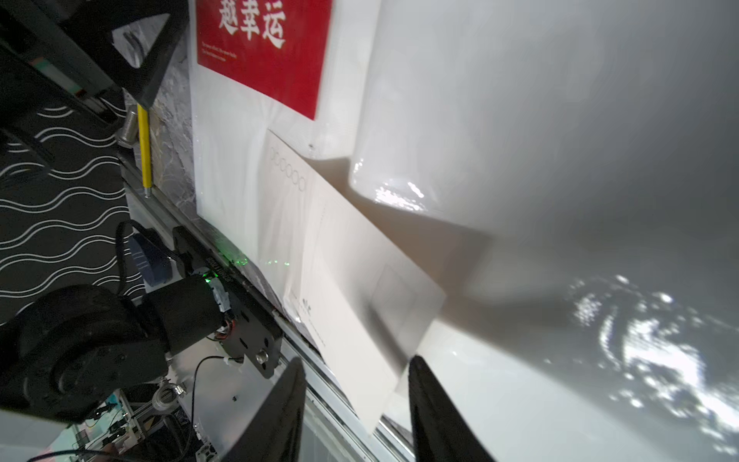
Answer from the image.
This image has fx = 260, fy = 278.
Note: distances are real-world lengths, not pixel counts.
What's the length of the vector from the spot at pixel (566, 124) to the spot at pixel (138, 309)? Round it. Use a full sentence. In the real scene, the spot at pixel (566, 124) and the spot at pixel (138, 309) are separated by 0.32 m, point to point.
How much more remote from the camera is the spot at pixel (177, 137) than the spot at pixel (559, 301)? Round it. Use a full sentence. The difference in camera distance, the spot at pixel (177, 137) minus the spot at pixel (559, 301), is 0.18 m.
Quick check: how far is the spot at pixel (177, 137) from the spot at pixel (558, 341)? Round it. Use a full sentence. The vector from the spot at pixel (177, 137) to the spot at pixel (558, 341) has a length of 0.33 m.
